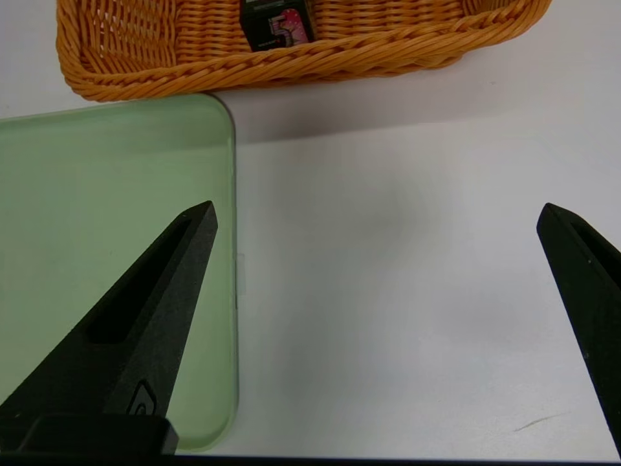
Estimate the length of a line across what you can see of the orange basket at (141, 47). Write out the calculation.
True size ≈ 25.1 cm
Opposite edges: (57, 50), (469, 50)
Size in pixels = 469 − 57 = 412 px
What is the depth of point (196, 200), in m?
0.330
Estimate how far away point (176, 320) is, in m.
0.087
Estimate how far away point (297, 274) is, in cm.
31.0
